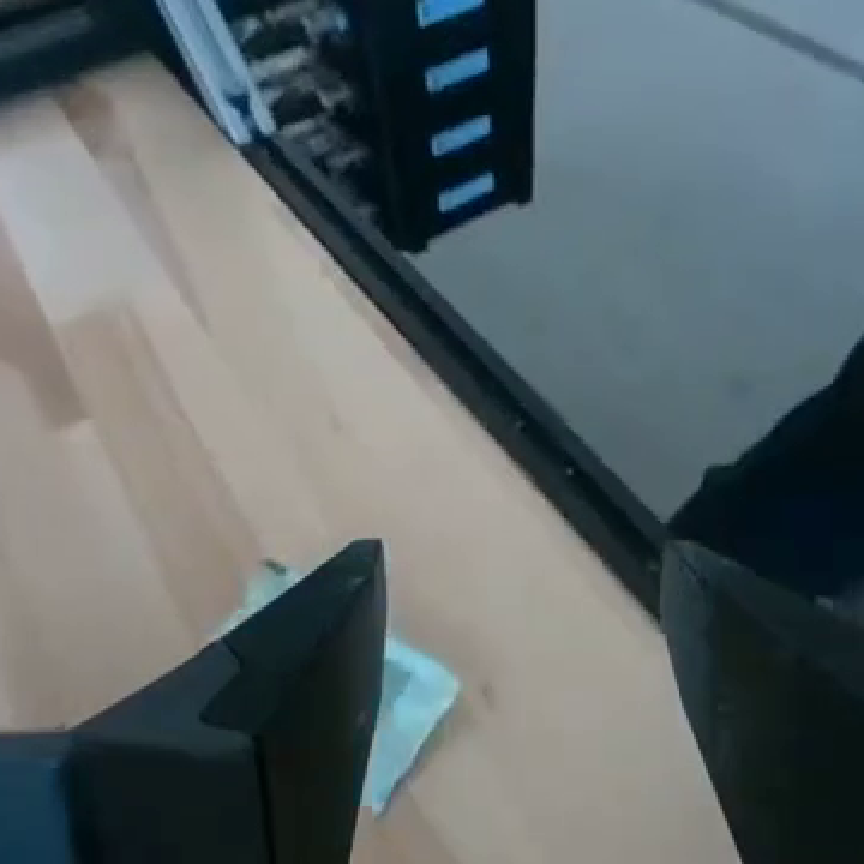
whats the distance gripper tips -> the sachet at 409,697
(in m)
The fingertips are 0.08 m from the sachet at 409,697.

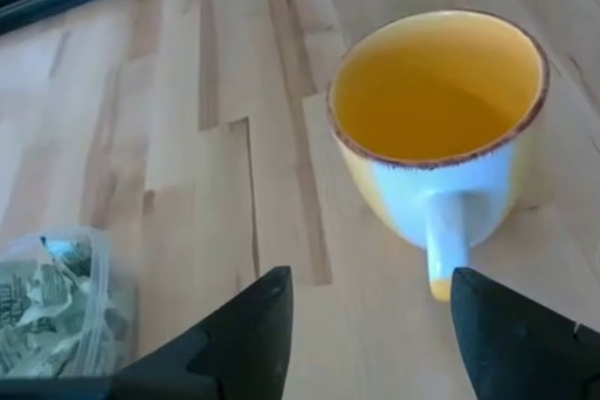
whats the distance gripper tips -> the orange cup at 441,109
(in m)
The fingertips are 0.13 m from the orange cup at 441,109.

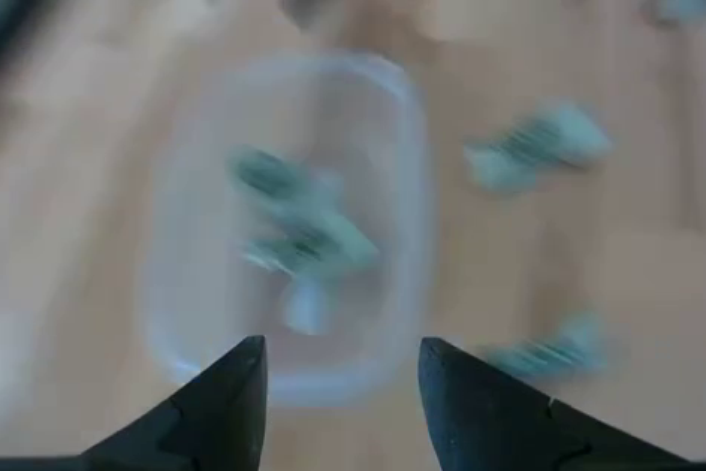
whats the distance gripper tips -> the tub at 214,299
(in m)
The fingertips are 0.11 m from the tub at 214,299.

